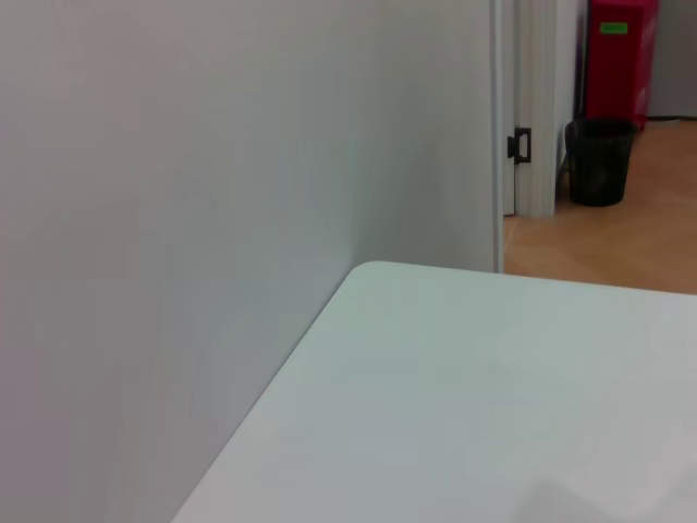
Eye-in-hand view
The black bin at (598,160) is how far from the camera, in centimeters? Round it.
Its depth is about 256 centimeters.
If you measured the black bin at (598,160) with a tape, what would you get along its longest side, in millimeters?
It comes to about 342 millimeters.
